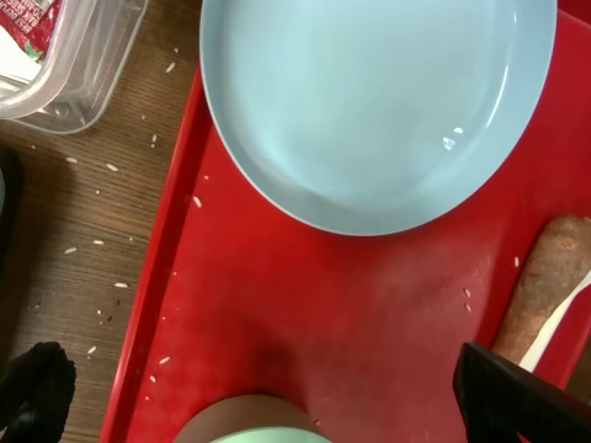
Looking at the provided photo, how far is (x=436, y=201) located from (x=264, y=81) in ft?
0.399

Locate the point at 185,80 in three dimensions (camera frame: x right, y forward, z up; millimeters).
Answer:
(-57, 202, 73)

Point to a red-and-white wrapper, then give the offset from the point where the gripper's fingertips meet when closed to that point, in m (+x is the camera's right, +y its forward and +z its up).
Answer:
[24,19], offset (-0.111, 0.070, 0.123)

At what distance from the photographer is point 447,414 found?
0.291 m

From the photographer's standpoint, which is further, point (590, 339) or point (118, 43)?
point (590, 339)

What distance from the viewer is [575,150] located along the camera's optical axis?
272mm

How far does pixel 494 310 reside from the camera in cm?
28.2

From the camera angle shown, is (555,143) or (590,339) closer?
(555,143)

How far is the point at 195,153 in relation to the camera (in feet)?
0.667

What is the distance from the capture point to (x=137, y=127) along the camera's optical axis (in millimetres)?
200

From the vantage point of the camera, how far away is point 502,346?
0.909ft

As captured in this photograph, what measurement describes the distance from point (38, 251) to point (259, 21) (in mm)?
164

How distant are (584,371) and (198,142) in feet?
1.093

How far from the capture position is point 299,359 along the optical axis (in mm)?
250

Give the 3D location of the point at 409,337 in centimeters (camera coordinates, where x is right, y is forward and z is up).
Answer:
(7.4, 26.9, -7.7)

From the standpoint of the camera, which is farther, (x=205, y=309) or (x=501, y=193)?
(x=501, y=193)

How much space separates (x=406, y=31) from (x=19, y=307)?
0.256 meters

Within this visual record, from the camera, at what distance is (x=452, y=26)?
0.740 feet
